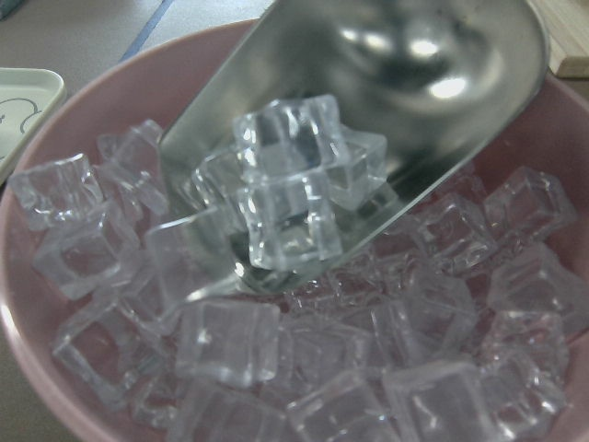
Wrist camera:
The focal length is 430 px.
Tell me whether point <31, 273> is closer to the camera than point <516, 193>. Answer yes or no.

yes

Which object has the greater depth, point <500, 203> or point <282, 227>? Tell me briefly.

Point <500, 203>, by depth.

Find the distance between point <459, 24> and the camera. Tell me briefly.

Approximately 16.5 centimetres.

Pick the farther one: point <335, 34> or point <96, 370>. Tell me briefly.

My answer is point <335, 34>.

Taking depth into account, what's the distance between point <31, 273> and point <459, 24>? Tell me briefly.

Estimated: 17.4 centimetres.

